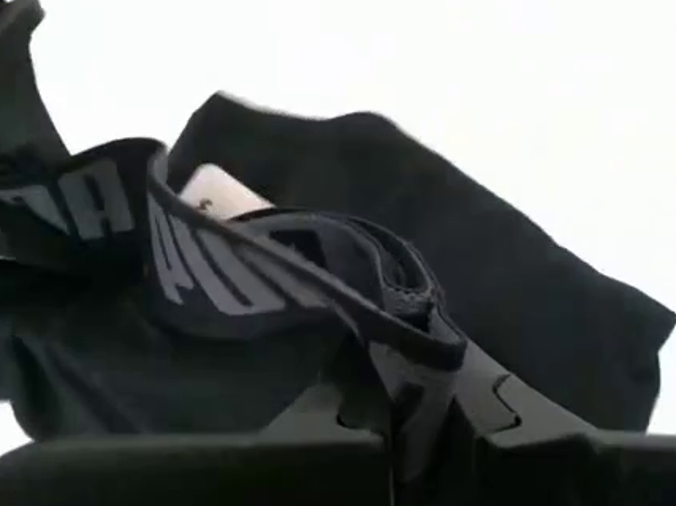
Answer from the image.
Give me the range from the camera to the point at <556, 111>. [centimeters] 19.2 cm
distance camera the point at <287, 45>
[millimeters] 247 mm
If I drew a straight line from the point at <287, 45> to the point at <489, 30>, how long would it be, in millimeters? 96 mm
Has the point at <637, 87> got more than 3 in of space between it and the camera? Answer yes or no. yes
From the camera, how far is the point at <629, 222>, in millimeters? 176 mm
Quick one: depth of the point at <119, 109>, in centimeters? 28.1 cm
